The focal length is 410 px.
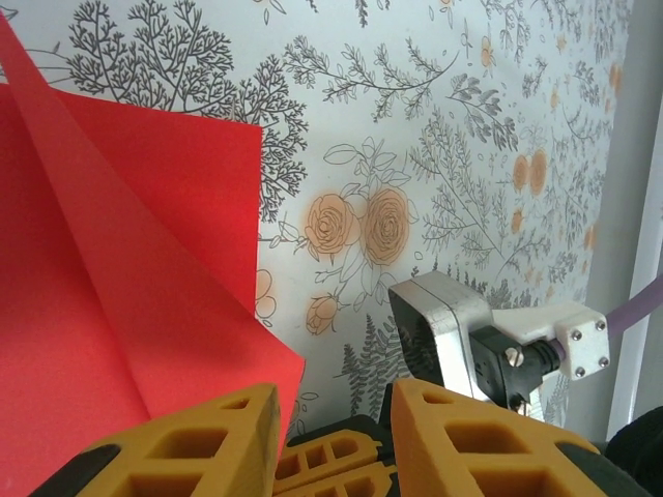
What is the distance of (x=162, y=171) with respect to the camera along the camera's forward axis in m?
0.12

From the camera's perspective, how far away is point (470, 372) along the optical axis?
135 mm

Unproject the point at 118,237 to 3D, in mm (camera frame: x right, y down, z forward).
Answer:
(-52, -3, 101)

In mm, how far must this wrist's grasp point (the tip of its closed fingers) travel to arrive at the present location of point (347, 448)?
85

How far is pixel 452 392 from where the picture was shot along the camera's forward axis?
0.270 feet

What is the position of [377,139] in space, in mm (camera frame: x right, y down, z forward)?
(24, -51, 191)

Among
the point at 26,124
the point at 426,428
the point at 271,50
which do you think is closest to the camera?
the point at 426,428

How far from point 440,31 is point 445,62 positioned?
16mm

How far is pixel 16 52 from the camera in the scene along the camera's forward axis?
0.300 feet

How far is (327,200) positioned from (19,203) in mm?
107

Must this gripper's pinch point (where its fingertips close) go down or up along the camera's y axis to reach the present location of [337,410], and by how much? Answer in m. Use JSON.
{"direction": "down", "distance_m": 0.044}

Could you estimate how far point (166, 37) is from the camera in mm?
118

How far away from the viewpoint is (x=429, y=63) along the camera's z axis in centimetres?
21.2

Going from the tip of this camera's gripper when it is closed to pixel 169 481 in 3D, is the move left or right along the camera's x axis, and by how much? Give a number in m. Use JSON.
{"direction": "left", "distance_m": 0.025}

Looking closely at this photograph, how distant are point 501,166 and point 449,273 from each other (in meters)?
0.10

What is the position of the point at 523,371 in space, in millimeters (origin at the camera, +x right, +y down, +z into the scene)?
(62, 38, 127)

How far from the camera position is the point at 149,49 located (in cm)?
11.5

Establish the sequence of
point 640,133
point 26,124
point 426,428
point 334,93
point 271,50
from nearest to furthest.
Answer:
1. point 426,428
2. point 26,124
3. point 271,50
4. point 334,93
5. point 640,133

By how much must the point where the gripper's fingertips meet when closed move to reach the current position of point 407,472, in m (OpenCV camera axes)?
(0.014, 0.009, -0.013)

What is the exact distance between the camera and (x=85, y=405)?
10.7cm

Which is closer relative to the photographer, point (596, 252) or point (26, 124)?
point (26, 124)

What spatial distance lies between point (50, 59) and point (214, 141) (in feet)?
0.15

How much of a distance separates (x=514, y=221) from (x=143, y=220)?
29.9 centimetres

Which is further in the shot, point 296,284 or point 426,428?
point 296,284

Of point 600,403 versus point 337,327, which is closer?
point 337,327

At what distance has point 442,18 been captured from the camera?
0.709 feet

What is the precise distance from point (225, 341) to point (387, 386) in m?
0.11
